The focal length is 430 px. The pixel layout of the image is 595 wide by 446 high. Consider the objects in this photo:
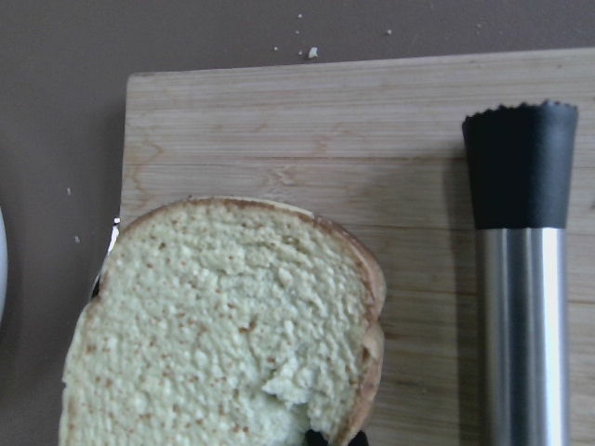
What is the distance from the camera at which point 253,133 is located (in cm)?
16.3

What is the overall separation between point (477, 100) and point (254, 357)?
110 millimetres

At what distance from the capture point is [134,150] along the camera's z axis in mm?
177

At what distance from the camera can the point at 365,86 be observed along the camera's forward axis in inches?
6.04

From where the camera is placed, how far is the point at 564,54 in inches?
5.40

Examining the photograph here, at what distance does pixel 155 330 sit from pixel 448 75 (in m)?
0.130

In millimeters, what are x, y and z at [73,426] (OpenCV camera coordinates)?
(-74, 68, 142)

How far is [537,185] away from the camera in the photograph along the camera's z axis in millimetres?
114

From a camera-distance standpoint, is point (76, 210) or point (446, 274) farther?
point (76, 210)

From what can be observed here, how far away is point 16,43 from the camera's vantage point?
0.227 meters

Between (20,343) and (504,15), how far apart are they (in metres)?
0.266

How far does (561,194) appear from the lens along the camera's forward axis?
0.378 feet

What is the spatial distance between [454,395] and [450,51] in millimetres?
128

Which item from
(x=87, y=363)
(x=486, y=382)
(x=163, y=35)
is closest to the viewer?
(x=486, y=382)

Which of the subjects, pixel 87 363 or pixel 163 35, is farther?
pixel 163 35

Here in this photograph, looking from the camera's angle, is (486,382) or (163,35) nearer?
(486,382)

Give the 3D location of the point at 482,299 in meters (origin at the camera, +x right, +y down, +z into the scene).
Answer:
(0.053, 0.023, 0.125)

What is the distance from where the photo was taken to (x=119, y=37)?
0.691 ft

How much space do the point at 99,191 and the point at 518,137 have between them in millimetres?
181

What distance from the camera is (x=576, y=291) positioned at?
0.131 metres

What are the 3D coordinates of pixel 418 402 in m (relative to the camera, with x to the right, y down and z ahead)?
(0.040, 0.060, 0.141)

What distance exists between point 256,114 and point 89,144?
99mm

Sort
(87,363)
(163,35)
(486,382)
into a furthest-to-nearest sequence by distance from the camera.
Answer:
1. (163,35)
2. (87,363)
3. (486,382)
